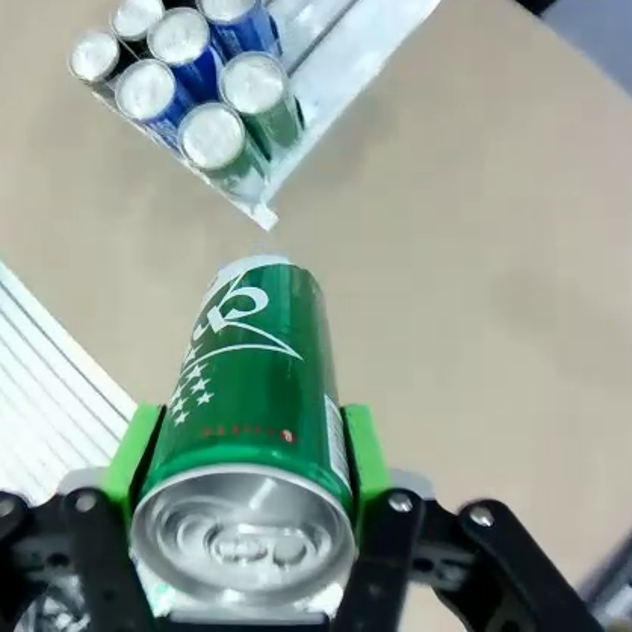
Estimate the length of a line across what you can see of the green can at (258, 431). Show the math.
Actual size ≈ 4.2 cm
Edges: (161, 431), (342, 431)
Apparent size = 342 - 161 = 181 px
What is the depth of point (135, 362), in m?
0.555
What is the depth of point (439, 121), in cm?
49.6
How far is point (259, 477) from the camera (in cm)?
9.9
